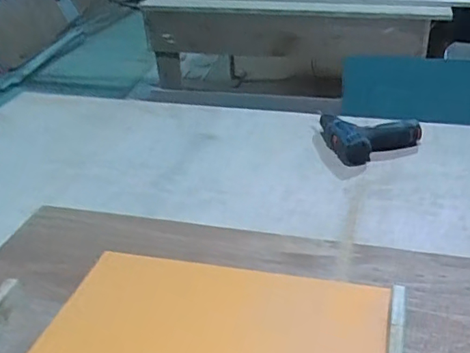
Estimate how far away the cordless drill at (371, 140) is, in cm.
113.0
